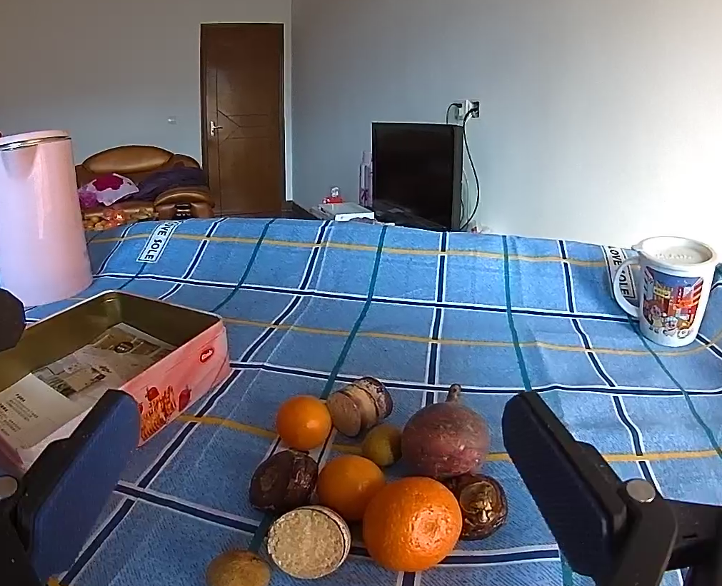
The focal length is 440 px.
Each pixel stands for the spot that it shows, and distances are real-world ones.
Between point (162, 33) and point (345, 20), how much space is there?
2.075 meters

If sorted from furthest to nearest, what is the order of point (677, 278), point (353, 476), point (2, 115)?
1. point (2, 115)
2. point (677, 278)
3. point (353, 476)

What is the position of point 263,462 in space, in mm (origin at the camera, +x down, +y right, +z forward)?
(96, -53, 231)

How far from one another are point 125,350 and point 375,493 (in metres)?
0.279

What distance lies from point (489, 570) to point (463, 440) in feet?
0.240

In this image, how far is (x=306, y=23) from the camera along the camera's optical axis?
356.2cm

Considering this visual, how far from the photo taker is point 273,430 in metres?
0.284

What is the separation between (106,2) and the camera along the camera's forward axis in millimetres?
3106

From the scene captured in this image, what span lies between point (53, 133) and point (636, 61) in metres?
1.405

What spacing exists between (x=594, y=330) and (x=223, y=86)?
177.54 inches

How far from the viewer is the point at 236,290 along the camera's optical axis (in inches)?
19.86

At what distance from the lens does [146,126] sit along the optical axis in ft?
12.314

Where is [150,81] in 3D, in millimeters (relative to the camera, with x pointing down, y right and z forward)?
(-2095, -2058, 3614)

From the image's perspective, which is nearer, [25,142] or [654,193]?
[25,142]

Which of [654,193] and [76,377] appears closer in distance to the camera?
[76,377]

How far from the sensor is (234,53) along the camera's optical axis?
3.932 m

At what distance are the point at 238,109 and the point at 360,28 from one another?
2.032 meters

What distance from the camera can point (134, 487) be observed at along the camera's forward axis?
216mm

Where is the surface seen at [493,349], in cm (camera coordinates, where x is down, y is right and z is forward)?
(5.3, 12.3, 39.4)

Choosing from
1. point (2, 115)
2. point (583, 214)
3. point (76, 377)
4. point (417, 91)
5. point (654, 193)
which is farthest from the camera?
point (2, 115)

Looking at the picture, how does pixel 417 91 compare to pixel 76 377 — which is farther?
pixel 417 91

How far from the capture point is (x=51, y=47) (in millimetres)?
3015

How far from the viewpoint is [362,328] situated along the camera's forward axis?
433 mm
